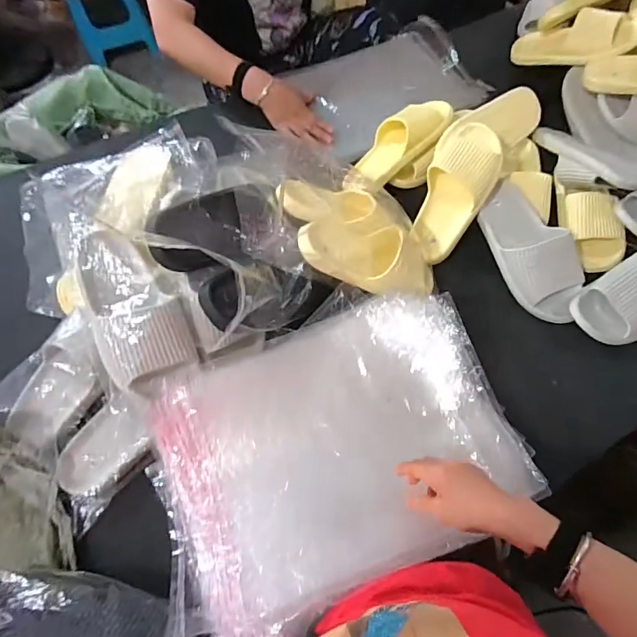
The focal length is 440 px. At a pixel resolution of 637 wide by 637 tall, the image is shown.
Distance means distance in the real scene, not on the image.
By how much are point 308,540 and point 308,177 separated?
55.6 cm

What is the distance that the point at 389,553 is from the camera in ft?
1.655

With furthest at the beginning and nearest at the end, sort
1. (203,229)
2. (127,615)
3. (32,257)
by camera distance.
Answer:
(32,257) → (203,229) → (127,615)

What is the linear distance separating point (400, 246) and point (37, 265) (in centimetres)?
58.1

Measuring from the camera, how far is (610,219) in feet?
2.343

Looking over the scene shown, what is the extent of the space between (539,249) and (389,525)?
46.9cm

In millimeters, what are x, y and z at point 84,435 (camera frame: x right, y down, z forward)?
(-317, 163, 647)

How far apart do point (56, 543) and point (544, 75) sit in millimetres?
1186

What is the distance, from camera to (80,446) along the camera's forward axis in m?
0.641

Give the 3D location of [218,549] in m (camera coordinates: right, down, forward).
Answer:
(-0.112, 0.268, 0.524)

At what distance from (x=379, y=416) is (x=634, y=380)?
0.396 meters

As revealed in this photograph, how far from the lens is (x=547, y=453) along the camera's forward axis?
2.020ft

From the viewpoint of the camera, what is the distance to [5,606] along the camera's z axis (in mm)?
527

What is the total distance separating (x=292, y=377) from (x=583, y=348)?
1.461 ft

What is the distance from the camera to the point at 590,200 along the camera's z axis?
0.727m

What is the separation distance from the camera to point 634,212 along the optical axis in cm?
69.7

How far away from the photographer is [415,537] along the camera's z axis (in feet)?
1.676

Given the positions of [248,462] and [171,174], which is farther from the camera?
[171,174]

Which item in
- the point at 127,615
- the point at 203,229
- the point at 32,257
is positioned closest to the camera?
the point at 127,615

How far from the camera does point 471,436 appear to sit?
0.556 meters

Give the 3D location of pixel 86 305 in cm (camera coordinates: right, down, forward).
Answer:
(-30.4, -1.7, 62.7)

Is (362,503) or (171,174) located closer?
(362,503)

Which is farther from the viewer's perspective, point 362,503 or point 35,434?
point 35,434
